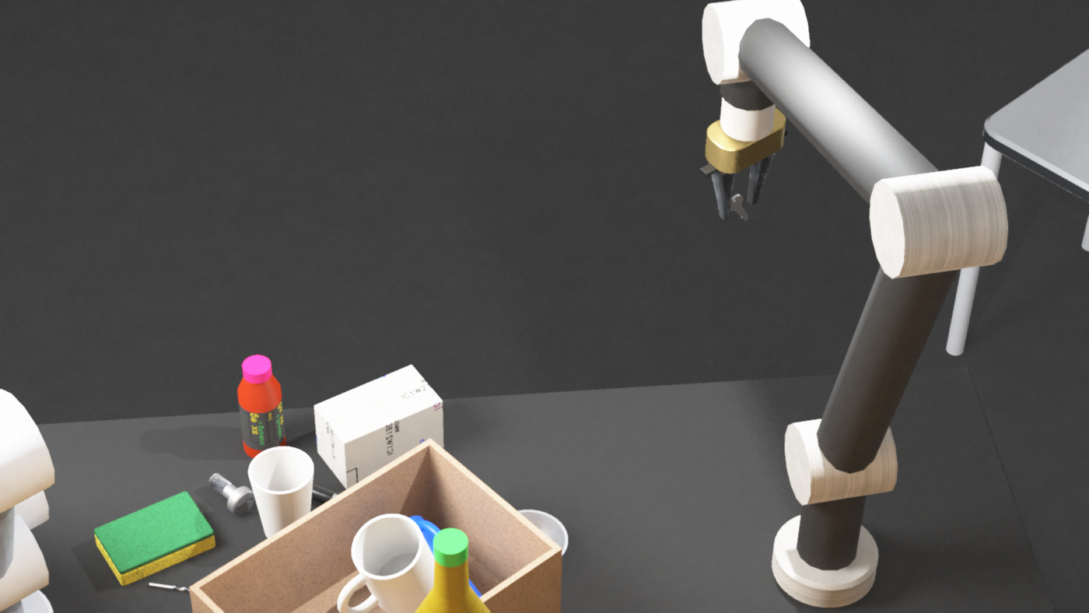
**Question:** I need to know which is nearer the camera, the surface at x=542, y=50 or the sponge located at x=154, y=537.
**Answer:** The sponge located at x=154, y=537.

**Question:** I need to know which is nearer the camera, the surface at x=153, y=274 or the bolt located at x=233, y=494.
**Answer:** The bolt located at x=233, y=494.

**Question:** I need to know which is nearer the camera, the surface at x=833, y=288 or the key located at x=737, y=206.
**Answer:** The key located at x=737, y=206.

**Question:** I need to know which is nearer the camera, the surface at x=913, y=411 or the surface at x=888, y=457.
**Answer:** The surface at x=888, y=457.

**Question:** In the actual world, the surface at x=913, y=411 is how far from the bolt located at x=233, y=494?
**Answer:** 0.8 meters.

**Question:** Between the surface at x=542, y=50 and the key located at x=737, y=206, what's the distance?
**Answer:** 1.9 meters.

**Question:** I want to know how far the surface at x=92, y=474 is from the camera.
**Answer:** 2.4 meters.

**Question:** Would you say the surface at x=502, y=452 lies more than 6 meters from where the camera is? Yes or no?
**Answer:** No.

